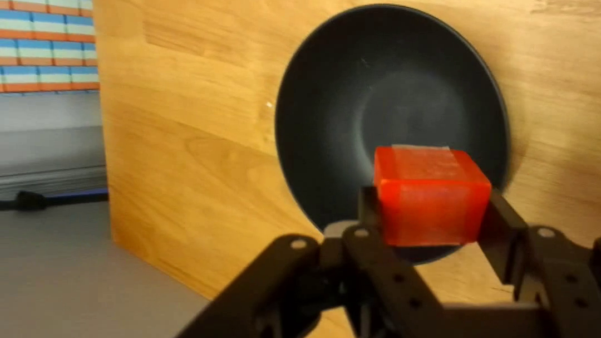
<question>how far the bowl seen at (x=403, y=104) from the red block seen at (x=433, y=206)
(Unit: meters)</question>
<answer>0.171 meters</answer>
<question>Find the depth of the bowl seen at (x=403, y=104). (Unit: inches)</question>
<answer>12.2 inches</answer>
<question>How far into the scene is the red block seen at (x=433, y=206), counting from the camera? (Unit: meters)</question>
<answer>0.153 meters</answer>
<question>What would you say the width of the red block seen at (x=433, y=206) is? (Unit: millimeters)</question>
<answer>42 millimeters</answer>
